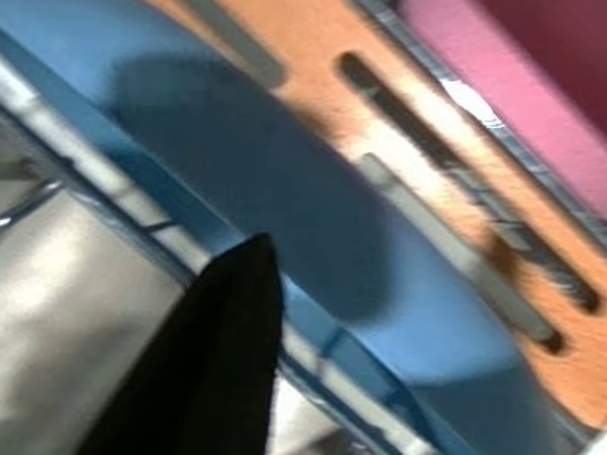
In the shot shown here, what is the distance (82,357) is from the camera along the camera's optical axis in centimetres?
90.9

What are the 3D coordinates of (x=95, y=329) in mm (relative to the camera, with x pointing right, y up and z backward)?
(-178, -91, -908)

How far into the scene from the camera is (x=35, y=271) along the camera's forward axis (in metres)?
0.911

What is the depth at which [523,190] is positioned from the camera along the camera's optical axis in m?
0.278

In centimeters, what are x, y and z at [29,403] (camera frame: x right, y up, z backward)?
(-23.5, -15.6, -91.3)

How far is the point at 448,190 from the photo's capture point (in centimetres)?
28.2

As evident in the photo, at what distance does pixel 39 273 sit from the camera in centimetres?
91.1

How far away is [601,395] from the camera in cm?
28.5

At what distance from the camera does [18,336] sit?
0.913m

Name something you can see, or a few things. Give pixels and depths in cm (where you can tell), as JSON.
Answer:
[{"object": "plate", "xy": [258, 208]}, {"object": "wooden strip", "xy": [289, 11], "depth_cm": 28.4}]

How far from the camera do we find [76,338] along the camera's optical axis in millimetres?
910
